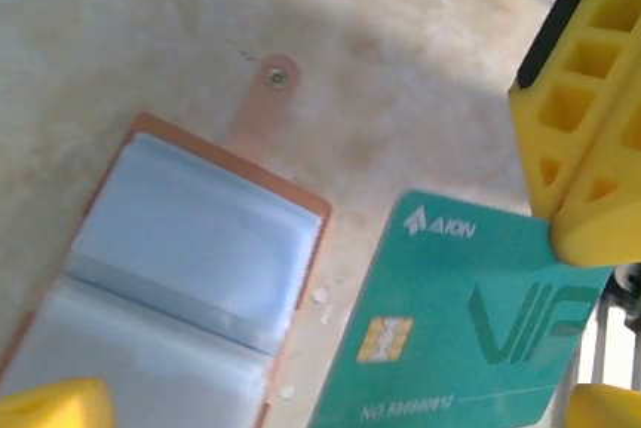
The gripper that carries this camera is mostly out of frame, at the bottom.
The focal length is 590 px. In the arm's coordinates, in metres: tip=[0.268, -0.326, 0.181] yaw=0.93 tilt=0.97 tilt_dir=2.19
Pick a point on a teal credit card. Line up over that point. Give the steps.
Teal credit card: at (468, 320)
Where the gripper would land: (325, 414)
Gap right in the image ≈ 0.028 m
Gap up in the image ≈ 0.018 m
Image right, in the arm's axes = (cos(yaw), sin(yaw)) = (cos(0.93), sin(0.93)) = (0.598, 0.802)
Image up, in the arm's axes = (-sin(yaw), cos(yaw)) = (-0.802, 0.598)
Move = gap right × image right + gap up × image up = 0.028 × (0.598, 0.802) + 0.018 × (-0.802, 0.598) = (0.002, 0.033) m
New position = tip + move = (0.268, -0.326) + (0.002, 0.033) = (0.270, -0.293) m
Length of the move = √(0.002² + 0.033²) = 0.033 m
Lined up before the move (within 0.02 m)? 0.033 ≥ 0.02, so no
